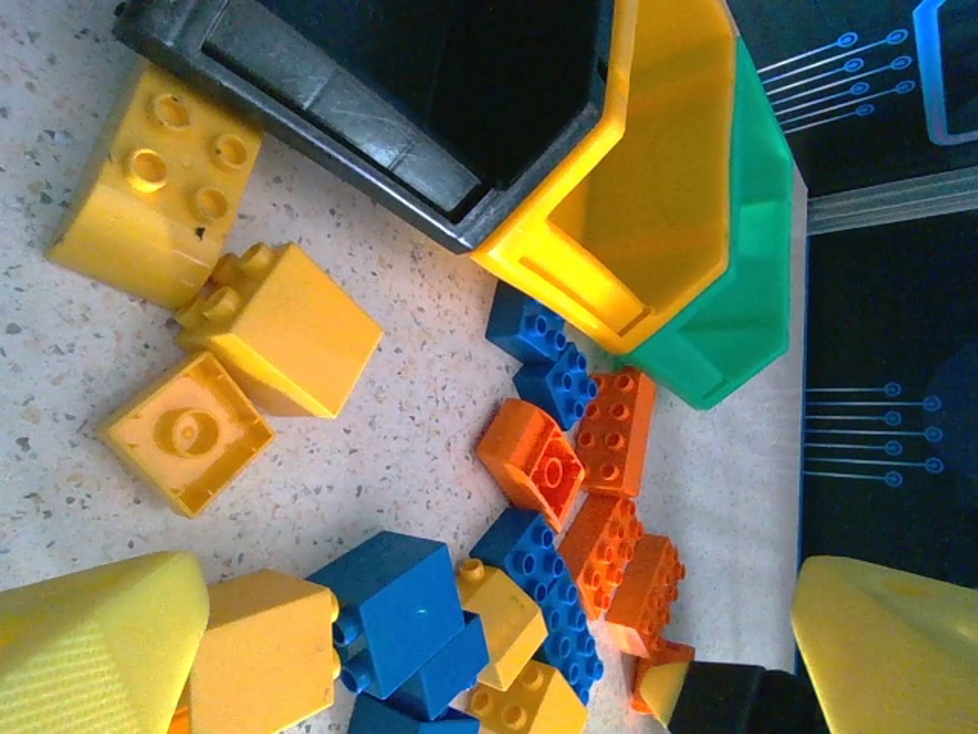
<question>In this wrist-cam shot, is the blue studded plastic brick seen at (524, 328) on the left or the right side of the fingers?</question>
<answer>right</answer>
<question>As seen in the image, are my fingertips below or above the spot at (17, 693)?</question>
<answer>above</answer>
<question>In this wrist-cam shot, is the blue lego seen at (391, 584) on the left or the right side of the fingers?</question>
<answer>left</answer>
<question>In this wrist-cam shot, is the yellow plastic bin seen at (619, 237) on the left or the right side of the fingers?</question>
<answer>right</answer>
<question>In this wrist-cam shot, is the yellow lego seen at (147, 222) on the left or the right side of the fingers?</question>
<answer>left</answer>
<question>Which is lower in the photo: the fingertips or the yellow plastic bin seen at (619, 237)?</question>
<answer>the fingertips</answer>
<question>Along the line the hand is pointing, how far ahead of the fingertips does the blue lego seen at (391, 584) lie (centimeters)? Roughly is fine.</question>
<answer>6 centimeters</answer>
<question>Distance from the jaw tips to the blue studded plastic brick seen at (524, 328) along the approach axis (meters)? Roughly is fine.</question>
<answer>0.17 meters</answer>
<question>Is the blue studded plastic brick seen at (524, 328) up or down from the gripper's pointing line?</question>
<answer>down</answer>
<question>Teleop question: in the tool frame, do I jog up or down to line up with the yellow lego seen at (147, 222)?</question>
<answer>up</answer>
